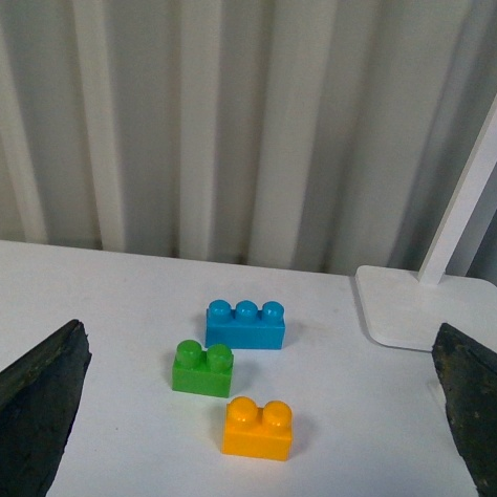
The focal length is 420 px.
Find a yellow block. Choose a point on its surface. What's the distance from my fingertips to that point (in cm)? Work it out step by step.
Where the fingertips would meet: at (259, 333), depth: about 10.2 cm
Yellow block: at (258, 432), depth: about 38.1 cm
Forward = object depth - fingertip depth = 38.1 - 10.2 = 27.9 cm
Right of the fingertips: about 2.7 cm
Down from the fingertips: about 14.1 cm
Distance = sqrt(forward^2 + right^2 + down^2) = sqrt(27.9^2 + 2.7^2 + 14.1^2) = 31.4 cm
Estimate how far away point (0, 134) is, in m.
0.654
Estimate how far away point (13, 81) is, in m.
0.586
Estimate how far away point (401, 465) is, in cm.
40.4
